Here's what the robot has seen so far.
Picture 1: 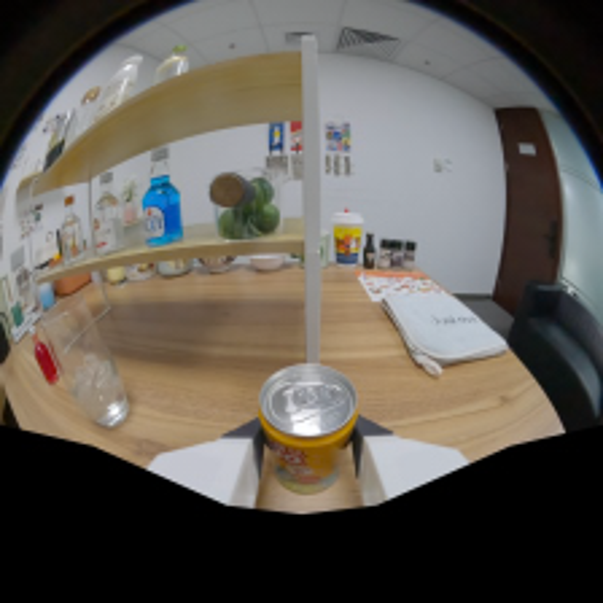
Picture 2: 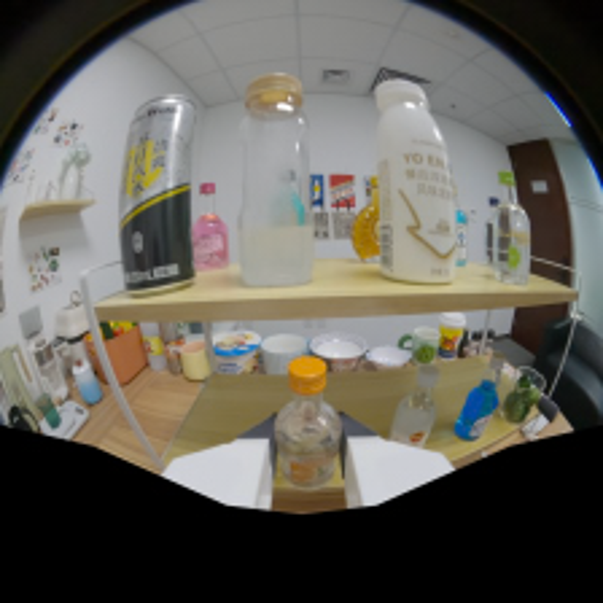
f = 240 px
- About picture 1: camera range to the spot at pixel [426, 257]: 2025 mm.
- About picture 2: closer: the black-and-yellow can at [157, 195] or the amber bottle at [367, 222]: The black-and-yellow can.
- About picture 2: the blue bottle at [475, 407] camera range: 165 mm.
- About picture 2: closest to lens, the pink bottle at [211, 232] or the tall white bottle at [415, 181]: The tall white bottle.
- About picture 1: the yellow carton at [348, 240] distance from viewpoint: 591 mm.
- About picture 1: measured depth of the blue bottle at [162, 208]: 171 mm.
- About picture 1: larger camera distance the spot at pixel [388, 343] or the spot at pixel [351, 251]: The spot at pixel [351, 251].
